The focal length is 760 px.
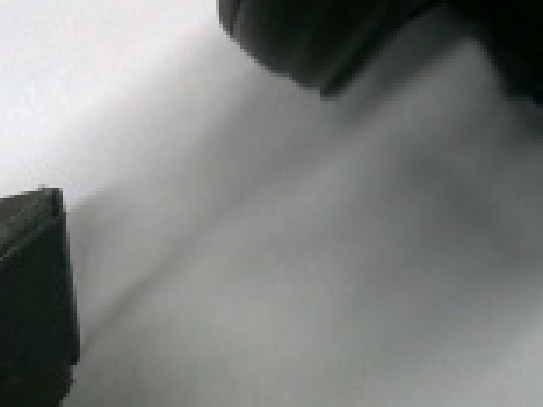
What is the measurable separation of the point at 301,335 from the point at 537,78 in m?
0.053

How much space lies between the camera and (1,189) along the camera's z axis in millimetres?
125

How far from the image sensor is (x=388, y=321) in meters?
0.107

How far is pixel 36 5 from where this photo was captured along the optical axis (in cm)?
13.8

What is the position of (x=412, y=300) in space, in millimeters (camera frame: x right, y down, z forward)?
(20, 14, 108)

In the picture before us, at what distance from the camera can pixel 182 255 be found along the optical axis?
0.379 ft

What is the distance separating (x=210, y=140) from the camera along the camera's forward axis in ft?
0.401

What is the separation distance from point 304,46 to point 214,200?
0.055 metres

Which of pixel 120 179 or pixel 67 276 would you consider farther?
pixel 120 179

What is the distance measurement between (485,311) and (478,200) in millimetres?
17

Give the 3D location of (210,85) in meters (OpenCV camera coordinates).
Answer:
(-0.010, -0.020, 0.126)

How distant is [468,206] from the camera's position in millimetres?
112

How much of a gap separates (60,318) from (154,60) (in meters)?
0.054

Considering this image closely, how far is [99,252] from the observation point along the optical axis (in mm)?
118

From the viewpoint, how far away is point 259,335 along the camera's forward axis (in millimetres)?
110

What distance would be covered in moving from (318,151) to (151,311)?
0.113 ft

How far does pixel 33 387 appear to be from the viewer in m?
0.085

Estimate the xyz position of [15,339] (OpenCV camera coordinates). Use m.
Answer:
(-0.025, 0.013, 0.081)
